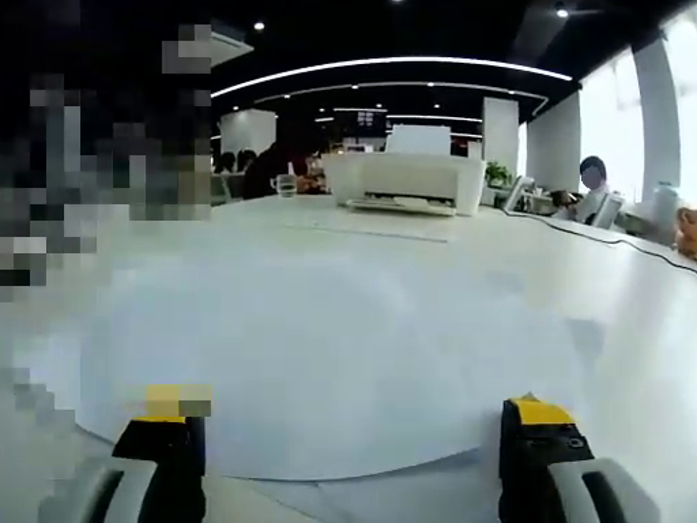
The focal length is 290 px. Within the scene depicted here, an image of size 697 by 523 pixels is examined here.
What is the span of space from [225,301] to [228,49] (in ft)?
11.668

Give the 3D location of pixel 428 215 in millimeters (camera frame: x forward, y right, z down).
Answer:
(648, 186, -108)

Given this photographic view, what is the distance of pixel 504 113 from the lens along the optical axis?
434.9 cm

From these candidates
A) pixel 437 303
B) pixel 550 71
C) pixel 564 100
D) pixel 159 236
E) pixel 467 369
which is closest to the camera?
pixel 467 369

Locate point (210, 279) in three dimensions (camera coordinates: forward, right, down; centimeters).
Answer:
(26.4, -13.9, 1.7)

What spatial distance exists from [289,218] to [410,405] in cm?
53.0

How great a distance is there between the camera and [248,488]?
74 millimetres

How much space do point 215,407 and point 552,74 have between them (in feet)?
15.154

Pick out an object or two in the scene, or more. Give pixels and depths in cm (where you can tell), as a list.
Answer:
- papers (324, 365): 14.7 cm
- thin cable (651, 254)
- printer (406, 185): 72.3 cm

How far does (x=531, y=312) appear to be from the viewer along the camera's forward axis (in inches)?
7.79

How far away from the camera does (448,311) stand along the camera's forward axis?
0.206 meters

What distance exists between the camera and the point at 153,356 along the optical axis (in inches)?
5.55

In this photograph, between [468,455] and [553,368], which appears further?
[553,368]

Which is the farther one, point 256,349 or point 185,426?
point 256,349

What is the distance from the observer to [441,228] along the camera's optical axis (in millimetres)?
517

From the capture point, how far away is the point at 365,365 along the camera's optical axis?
0.484 ft

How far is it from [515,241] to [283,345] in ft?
1.430

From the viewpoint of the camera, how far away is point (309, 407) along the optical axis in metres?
0.116
